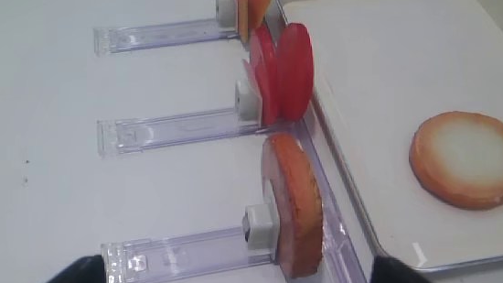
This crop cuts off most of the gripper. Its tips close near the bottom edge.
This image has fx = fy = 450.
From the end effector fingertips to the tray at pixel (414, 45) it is 436mm.
